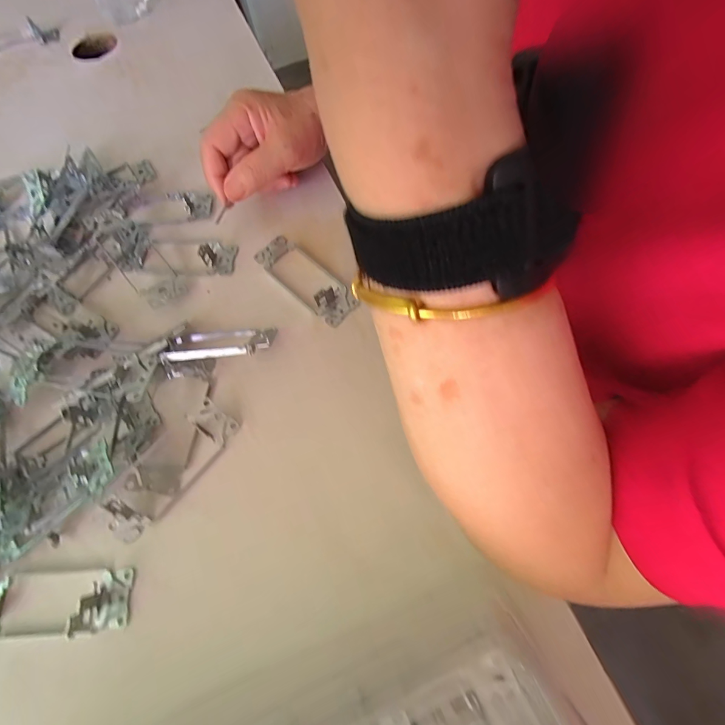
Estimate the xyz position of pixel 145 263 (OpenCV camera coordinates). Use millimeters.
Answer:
(-199, -91, 346)

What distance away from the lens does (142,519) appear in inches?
10.21

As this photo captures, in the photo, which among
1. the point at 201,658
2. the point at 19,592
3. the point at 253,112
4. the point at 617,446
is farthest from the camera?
the point at 253,112

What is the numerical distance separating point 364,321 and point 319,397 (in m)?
0.071

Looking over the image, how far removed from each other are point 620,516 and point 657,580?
3.2 cm

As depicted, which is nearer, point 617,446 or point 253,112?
point 617,446

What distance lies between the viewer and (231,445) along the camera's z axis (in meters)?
0.279

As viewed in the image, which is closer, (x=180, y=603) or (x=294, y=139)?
(x=180, y=603)

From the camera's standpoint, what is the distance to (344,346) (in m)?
0.305

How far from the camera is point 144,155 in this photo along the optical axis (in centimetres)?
39.8

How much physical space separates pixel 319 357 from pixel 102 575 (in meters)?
0.207

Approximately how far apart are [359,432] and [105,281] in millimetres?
268

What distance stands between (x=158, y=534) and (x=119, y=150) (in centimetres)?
38.2

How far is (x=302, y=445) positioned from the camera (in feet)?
0.918

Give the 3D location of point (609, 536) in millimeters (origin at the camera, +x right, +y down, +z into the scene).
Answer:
(103, 72, 157)

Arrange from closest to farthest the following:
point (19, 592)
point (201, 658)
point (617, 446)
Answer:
point (617, 446)
point (201, 658)
point (19, 592)

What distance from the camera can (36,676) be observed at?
0.760 ft

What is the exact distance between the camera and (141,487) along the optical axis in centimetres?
25.7

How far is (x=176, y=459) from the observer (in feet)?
0.902

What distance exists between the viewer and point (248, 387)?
0.966ft

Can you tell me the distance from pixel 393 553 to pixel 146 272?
313 millimetres

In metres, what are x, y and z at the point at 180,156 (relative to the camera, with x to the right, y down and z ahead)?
(-0.184, -0.208, 0.381)

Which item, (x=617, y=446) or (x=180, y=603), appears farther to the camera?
(x=180, y=603)
